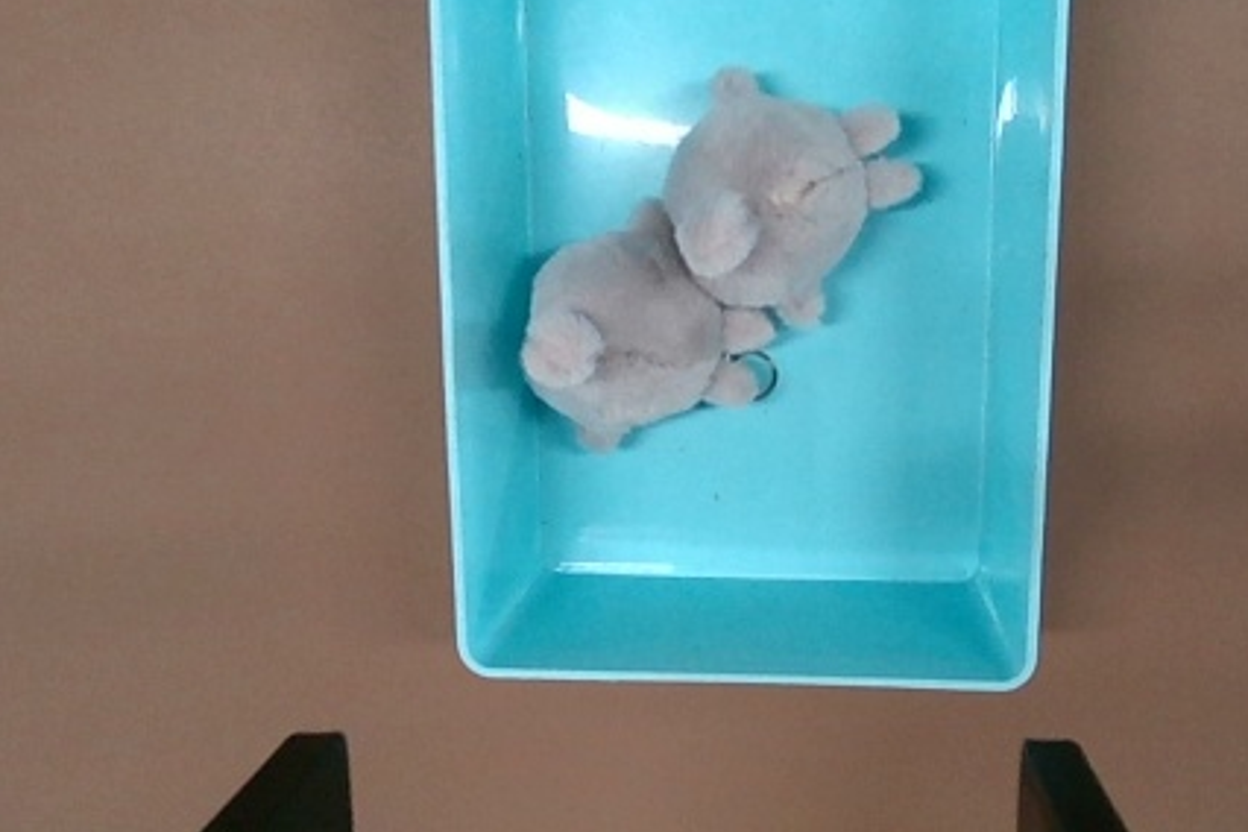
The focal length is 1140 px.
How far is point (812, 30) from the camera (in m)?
0.52
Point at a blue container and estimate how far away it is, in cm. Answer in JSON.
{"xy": [836, 531], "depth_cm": 56.5}
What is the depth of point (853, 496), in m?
0.56
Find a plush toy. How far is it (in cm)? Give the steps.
Position in the image: (777, 186)
Opposite edges: (755, 307), (816, 105)
Apparent size = sqrt((816 - 755)^2 + (307 - 105)^2) = 211 px
True size ≈ 8.9 cm
Depth = focal length * true size / apparent size = 1140 * 8.9 / 211 = 48.1 cm
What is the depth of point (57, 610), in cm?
59.5
